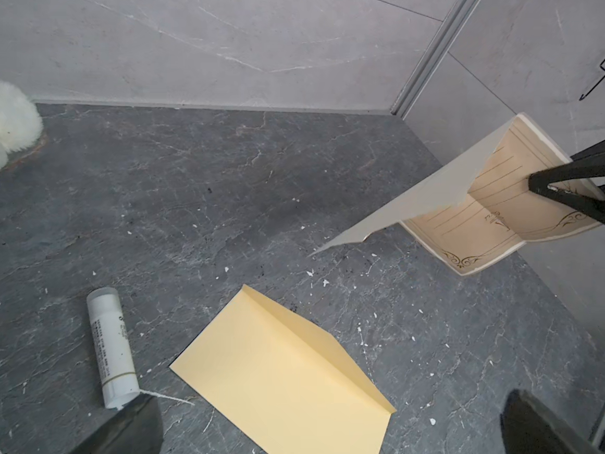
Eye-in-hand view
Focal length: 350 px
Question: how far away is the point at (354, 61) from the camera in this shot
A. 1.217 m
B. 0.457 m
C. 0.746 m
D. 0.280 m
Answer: C

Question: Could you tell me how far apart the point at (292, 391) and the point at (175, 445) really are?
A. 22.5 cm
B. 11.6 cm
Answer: B

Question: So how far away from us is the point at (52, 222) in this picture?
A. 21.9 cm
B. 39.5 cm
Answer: B

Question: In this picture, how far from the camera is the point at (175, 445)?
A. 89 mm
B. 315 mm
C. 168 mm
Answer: B

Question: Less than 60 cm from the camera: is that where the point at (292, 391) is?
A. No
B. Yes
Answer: B

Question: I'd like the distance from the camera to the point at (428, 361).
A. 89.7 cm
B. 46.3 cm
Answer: B

